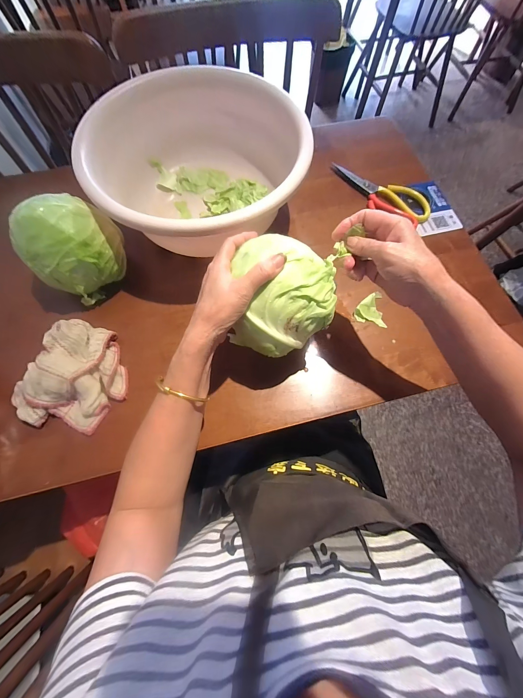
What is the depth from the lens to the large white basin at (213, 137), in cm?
42.6
